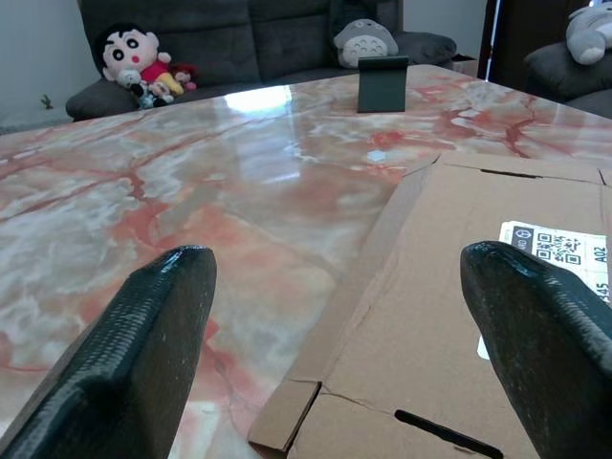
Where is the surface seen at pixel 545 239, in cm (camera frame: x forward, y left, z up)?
(21.7, -13.2, -0.7)

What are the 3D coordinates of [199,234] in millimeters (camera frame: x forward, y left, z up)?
(315, 90, -6)

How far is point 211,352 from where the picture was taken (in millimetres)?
213

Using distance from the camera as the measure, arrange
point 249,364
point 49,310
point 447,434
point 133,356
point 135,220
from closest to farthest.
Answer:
1. point 133,356
2. point 447,434
3. point 249,364
4. point 49,310
5. point 135,220

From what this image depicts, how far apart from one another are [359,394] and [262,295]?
9.8 centimetres

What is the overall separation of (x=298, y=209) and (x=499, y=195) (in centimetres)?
15.6

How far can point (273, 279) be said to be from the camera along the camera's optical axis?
25.8 centimetres

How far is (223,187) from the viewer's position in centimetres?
38.3

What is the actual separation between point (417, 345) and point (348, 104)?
0.47 metres

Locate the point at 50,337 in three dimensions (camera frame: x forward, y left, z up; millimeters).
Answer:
(235, 159, -67)

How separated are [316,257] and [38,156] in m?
0.48

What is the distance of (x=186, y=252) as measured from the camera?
0.09 m

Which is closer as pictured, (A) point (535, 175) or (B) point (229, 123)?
(A) point (535, 175)

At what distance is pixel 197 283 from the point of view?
0.292 feet

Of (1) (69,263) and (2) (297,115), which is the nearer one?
(1) (69,263)

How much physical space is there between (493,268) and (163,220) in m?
0.31

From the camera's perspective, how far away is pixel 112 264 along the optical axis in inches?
11.52

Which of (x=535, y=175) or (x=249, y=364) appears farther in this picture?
(x=535, y=175)

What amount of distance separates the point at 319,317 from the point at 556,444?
0.17 m

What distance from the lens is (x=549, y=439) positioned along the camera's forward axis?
0.07 m

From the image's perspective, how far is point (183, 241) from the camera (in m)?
0.31

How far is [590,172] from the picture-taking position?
256 millimetres

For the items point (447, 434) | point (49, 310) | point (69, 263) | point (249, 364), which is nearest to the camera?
point (447, 434)
